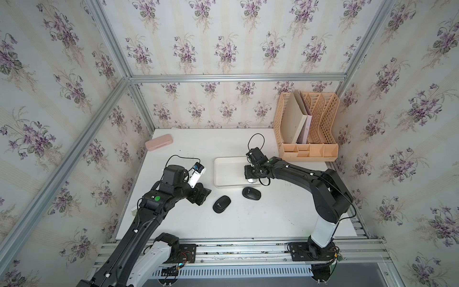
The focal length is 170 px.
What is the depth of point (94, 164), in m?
0.74
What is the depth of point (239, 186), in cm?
92.6
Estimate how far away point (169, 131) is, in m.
1.25
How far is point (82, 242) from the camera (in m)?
0.67
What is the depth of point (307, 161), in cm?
105.0
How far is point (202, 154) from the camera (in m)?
1.09
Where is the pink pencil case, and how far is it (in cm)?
(155, 143), 111.5 cm
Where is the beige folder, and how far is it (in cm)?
(294, 114), 100.3 cm
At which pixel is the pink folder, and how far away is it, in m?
(303, 138), 1.003 m
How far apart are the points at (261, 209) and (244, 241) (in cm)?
17.0
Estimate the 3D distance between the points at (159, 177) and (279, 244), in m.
0.60
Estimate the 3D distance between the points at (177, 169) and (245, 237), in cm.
46.7
